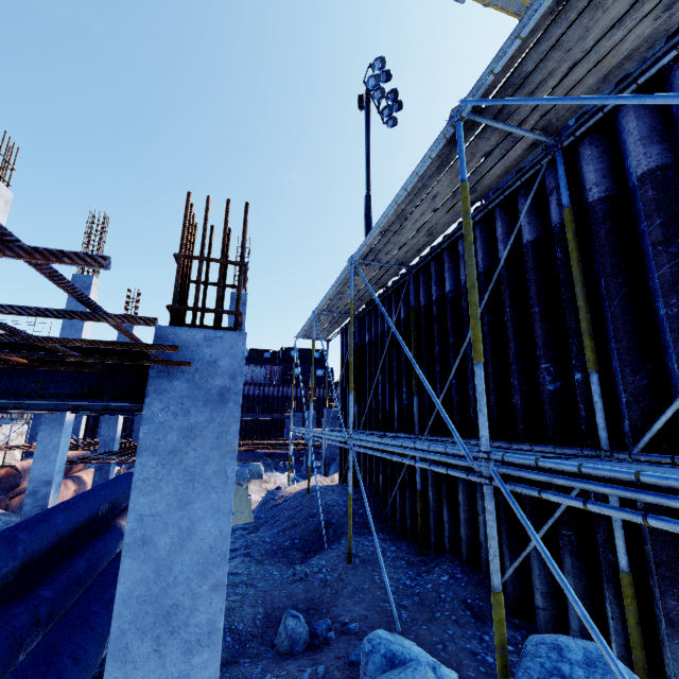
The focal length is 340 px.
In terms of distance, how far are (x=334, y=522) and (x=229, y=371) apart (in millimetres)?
7525

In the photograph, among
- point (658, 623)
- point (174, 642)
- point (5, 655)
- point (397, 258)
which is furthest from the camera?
point (397, 258)

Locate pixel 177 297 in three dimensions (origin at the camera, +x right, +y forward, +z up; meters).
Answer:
(-1.18, 2.47, 0.31)

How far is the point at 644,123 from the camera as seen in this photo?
3605 millimetres

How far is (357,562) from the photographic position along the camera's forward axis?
6.37 metres

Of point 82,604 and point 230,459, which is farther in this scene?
point 82,604

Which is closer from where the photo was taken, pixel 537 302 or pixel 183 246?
pixel 183 246

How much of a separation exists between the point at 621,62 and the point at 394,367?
6.66 meters

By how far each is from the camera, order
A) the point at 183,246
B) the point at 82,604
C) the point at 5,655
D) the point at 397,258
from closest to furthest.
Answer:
the point at 183,246, the point at 5,655, the point at 82,604, the point at 397,258

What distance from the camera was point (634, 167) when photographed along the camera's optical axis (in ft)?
11.9

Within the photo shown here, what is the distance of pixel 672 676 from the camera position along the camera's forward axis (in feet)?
9.89

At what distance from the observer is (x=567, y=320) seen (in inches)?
168

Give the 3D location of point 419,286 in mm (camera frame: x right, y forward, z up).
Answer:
(1939, 8219, 1271)

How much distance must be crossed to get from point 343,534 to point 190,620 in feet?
22.2

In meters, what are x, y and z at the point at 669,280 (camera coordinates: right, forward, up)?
(3.15, 3.24, 0.56)

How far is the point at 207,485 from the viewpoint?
220 cm

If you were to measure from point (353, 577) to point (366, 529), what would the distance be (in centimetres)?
249

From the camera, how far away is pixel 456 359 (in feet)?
21.1

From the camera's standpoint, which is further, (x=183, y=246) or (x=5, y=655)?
(x=5, y=655)

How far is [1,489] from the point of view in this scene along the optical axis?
1379cm

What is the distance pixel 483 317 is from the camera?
5734 mm

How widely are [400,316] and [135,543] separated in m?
7.81

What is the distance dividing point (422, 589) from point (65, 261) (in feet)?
20.7
